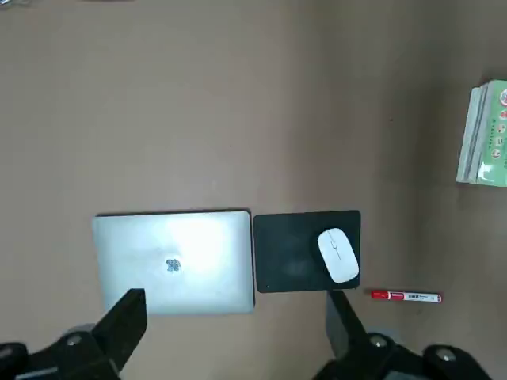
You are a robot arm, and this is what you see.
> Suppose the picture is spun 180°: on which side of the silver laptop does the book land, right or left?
Left.
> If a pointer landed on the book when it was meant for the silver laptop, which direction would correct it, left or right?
Left.
